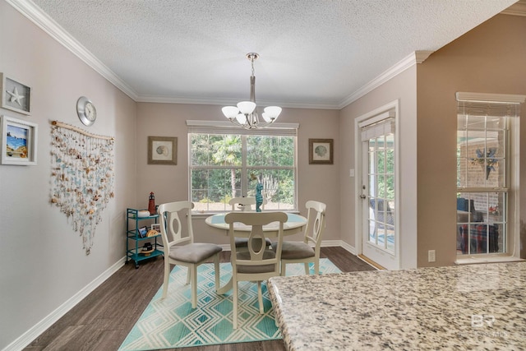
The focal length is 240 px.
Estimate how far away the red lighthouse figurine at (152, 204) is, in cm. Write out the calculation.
Opposite edges: (150, 191), (152, 215)
Physical size ≈ 33.4 cm
Apparent size = sqrt((152 - 150)^2 + (215 - 191)^2) = 24 px
Distance from the camera = focal length * physical size / apparent size = 240 * 33.4 / 24 = 334.0 cm
